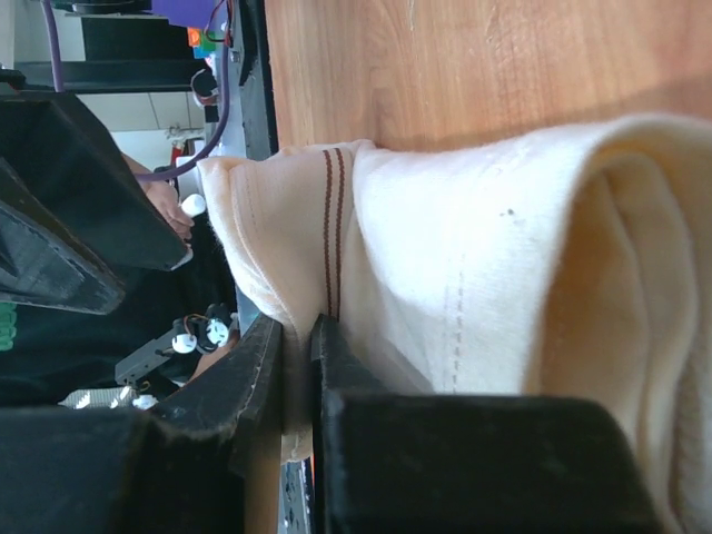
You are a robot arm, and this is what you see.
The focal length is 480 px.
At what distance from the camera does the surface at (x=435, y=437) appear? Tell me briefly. Somewhere near 33 millimeters.
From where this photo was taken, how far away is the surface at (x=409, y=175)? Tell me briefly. It's roughly 106 millimeters from the lens.
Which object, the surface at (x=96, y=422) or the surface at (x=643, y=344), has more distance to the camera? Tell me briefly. My answer is the surface at (x=643, y=344).
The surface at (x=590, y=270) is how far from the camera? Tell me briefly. Maybe 65 millimeters.
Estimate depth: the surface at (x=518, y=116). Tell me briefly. The surface at (x=518, y=116) sits about 74 millimeters away.
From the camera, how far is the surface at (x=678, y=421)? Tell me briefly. That's 53 millimeters.
